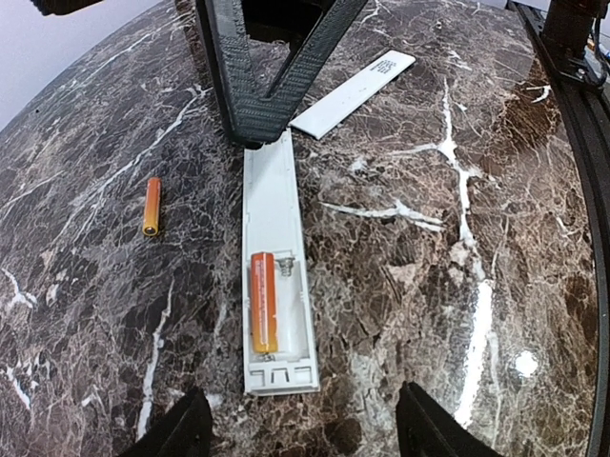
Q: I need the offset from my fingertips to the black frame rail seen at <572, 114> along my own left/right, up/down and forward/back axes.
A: Right 25.7 centimeters, up 9.7 centimeters, forward 18.3 centimeters.
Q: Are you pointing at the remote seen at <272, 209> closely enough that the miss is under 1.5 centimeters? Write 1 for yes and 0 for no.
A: 0
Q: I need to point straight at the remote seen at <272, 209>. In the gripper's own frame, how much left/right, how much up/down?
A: Left 1.5 centimeters, up 2.9 centimeters.
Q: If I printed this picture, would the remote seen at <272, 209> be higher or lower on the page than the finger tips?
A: Higher.
